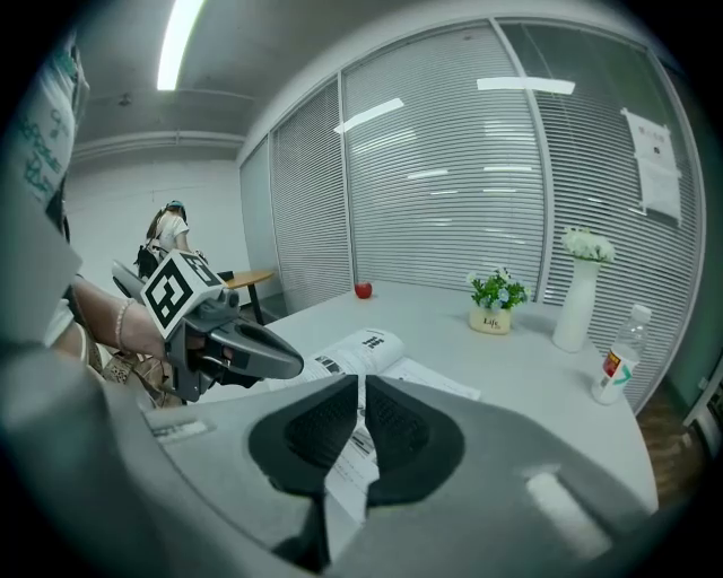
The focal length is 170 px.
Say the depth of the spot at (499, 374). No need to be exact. The spot at (499, 374) sits about 278 millimeters away.
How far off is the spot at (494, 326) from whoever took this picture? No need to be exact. About 414 millimeters from the camera.
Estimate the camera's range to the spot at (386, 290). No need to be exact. It's roughly 904 millimeters from the lens.
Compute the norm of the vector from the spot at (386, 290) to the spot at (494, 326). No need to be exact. They're about 559 millimeters apart.
